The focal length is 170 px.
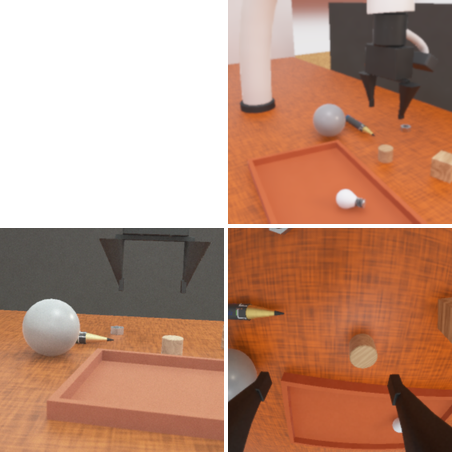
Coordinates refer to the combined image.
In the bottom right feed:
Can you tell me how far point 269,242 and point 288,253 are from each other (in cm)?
2.2

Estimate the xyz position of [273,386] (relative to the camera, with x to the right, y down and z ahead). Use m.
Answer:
(-0.090, 0.061, 0.207)

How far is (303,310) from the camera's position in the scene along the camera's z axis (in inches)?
6.09

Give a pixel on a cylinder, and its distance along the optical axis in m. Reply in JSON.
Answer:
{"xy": [362, 351], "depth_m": 0.148}

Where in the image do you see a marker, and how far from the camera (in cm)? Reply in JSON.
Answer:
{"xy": [232, 311], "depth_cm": 13.8}

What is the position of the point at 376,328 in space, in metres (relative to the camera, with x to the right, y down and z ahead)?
(0.036, -0.012, 0.162)

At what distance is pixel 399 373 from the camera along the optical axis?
190 millimetres

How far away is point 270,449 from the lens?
12.72 inches

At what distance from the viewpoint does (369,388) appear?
0.192 meters

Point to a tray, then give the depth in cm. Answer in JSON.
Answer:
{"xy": [352, 412], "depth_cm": 22.5}

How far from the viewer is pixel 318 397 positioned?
0.687 ft

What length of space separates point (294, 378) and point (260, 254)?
0.449ft

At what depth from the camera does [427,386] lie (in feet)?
0.664

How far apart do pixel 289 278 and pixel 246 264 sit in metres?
0.047

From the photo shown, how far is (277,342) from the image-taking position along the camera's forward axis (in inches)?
6.79

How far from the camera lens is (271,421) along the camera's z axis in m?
0.254
